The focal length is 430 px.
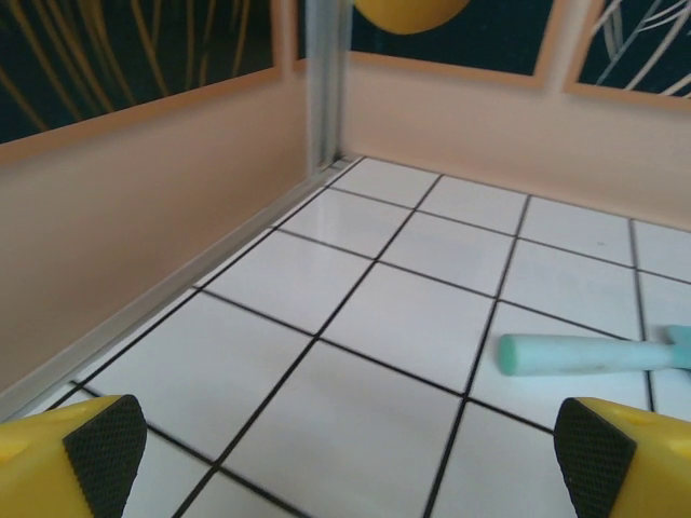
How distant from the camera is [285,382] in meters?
0.251

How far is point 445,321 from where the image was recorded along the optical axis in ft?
0.982

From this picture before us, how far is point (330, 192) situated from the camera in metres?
0.452

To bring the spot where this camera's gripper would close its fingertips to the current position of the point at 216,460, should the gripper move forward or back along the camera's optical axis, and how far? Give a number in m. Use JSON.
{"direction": "forward", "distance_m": 0.117}

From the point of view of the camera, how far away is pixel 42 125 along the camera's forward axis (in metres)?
0.261

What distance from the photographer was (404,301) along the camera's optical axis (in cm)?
31.4

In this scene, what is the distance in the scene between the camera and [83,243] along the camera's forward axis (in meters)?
0.296

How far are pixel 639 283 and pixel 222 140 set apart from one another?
1.258 ft

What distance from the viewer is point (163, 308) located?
311mm

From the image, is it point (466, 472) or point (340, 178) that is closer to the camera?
point (466, 472)

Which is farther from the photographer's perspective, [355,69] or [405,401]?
[355,69]

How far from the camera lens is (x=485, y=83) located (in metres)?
0.469

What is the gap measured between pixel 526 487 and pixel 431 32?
1.473ft

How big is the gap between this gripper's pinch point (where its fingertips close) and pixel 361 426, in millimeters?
146

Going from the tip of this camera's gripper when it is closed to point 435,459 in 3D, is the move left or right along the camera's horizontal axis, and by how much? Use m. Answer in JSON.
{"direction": "right", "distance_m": 0.045}

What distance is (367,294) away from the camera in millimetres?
320

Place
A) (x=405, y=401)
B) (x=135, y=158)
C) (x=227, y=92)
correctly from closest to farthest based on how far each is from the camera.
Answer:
(x=405, y=401)
(x=135, y=158)
(x=227, y=92)

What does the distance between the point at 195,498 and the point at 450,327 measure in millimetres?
184

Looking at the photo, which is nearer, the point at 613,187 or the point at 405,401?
the point at 405,401

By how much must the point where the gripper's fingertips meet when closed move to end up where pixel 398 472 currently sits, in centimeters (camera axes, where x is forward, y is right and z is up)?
(11.6, 2.6, -7.0)

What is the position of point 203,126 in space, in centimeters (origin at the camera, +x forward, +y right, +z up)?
(37.6, -12.4, 11.9)

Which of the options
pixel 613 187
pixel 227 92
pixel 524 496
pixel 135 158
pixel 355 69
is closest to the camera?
pixel 524 496

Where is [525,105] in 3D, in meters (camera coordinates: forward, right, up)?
(0.461, 0.197, 0.170)

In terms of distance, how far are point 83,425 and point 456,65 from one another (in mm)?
500

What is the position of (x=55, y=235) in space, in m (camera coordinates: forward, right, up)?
(0.277, -0.189, 0.017)

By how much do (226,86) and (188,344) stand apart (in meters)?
0.248
